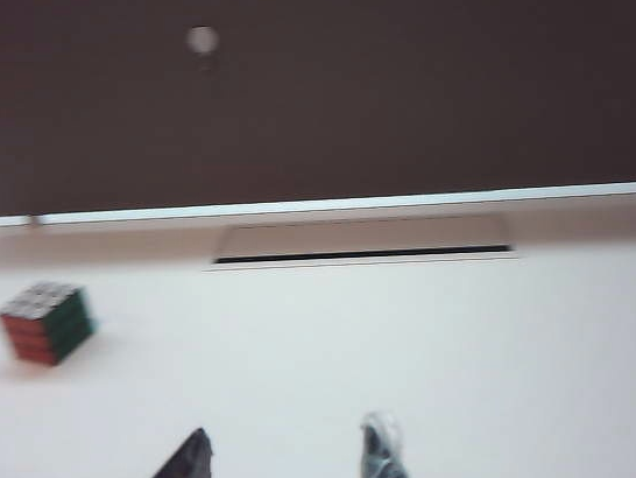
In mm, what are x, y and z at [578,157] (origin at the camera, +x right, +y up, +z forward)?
(350, 109, 701)

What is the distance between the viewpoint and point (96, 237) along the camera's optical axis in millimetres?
787

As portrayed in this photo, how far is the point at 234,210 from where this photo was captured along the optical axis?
32.12 inches

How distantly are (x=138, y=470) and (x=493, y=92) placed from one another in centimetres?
56.8

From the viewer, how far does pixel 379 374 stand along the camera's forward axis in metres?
0.484

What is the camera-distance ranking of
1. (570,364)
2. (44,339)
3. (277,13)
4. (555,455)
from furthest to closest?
(277,13) > (44,339) > (570,364) > (555,455)

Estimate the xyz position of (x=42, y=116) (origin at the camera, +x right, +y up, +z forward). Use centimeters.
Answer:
(-37.3, 16.7, 73.4)

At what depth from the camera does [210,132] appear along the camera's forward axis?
0.727 meters

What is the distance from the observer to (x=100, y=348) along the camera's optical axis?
0.562 metres

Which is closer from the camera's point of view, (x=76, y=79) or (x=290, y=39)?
(x=290, y=39)

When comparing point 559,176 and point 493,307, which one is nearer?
point 493,307

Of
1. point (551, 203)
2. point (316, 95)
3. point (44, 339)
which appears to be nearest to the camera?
point (44, 339)

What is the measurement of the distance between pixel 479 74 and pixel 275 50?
0.842 ft

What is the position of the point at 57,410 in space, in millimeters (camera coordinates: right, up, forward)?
(-233, -154, 491)

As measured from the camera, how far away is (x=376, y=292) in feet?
1.952

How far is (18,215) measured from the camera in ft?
2.697

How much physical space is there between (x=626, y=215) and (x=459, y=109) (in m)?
0.261

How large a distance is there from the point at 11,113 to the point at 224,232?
1.070 ft

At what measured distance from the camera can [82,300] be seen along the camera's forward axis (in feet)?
1.836

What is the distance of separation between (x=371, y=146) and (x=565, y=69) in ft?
0.848

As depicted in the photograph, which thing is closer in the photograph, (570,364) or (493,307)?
(570,364)

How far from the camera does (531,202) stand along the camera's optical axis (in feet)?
2.433

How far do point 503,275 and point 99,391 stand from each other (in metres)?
0.435
